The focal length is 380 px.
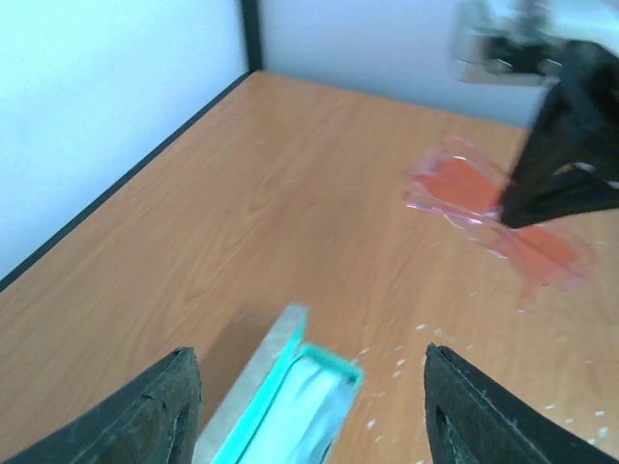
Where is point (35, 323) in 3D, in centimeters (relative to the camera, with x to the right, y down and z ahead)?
(-28.1, 9.3, 38.8)

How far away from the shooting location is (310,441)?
0.31 metres

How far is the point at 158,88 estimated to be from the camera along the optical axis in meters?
0.58

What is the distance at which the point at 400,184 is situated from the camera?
529 mm

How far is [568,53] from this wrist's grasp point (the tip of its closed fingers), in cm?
16.1

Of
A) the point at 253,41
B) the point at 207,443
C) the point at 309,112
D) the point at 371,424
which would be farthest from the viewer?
the point at 253,41

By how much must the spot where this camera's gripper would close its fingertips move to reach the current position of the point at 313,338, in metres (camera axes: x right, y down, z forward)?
(0.006, 0.071, 0.282)

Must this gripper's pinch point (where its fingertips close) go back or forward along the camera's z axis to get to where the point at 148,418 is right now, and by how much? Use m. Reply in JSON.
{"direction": "back", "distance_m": 0.027}

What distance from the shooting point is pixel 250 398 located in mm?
260

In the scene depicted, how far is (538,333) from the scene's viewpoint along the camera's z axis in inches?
14.93

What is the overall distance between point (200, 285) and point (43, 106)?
275mm

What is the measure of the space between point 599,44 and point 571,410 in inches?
12.33

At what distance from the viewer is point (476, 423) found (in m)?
0.07

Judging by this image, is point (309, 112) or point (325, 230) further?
point (309, 112)

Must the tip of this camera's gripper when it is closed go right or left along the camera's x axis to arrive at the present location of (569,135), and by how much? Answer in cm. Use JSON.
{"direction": "right", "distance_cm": 12.0}

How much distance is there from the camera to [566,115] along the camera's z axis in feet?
0.58

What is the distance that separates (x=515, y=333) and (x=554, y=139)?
10.25 inches

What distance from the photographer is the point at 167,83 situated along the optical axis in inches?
23.48

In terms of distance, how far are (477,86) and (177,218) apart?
53.9 centimetres

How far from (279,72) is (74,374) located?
664 mm

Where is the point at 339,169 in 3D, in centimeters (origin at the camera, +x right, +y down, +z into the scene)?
(4.9, -9.2, 55.0)

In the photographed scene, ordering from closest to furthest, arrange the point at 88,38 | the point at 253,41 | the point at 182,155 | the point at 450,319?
the point at 450,319, the point at 88,38, the point at 182,155, the point at 253,41

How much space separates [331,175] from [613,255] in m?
0.36

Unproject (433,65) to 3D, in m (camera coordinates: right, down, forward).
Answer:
(0.221, -0.291, 0.650)

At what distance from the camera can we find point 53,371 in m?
0.35

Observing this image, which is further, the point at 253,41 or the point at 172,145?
the point at 253,41

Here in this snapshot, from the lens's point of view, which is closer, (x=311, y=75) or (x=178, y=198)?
(x=178, y=198)
